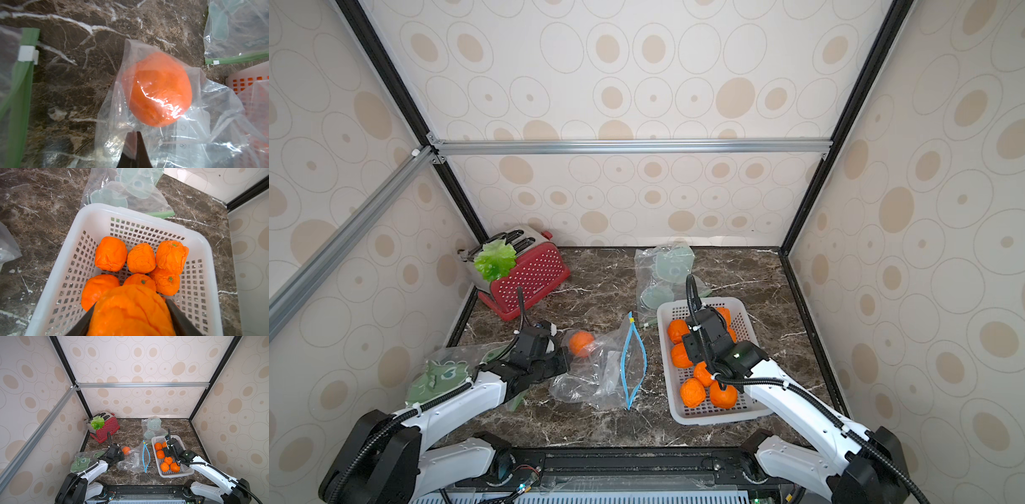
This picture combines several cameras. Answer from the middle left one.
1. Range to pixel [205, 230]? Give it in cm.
Pixel [205, 230] sits about 36.1 cm away.
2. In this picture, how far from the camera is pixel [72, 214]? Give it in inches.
It's 10.4 in away.
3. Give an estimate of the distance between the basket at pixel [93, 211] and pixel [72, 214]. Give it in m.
That's roughly 0.140 m.
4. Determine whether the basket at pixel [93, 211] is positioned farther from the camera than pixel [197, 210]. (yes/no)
no
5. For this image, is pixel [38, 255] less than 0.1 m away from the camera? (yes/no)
no
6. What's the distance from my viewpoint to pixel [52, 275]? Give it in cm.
12.3 cm, roughly.
